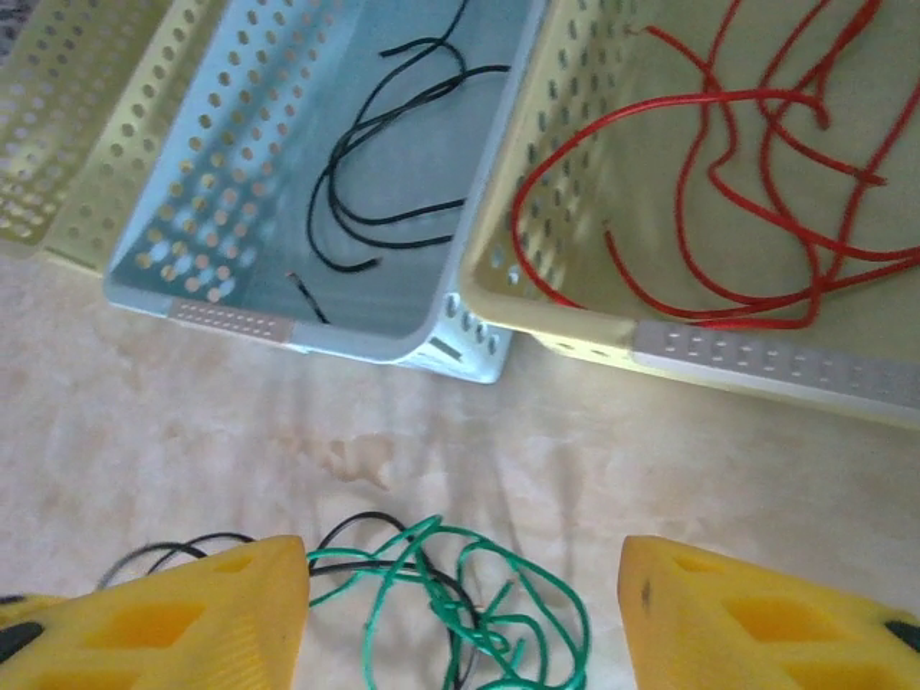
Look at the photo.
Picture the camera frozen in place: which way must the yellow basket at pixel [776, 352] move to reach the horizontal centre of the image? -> left
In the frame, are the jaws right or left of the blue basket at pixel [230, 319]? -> right
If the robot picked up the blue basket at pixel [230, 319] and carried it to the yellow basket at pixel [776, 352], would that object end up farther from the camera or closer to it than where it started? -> closer
